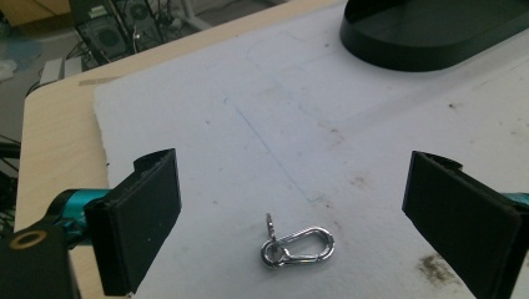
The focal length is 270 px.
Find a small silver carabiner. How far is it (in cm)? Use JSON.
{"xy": [280, 258], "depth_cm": 17.7}
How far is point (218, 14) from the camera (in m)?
1.840
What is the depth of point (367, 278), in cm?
16.7
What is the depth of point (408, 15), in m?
0.361
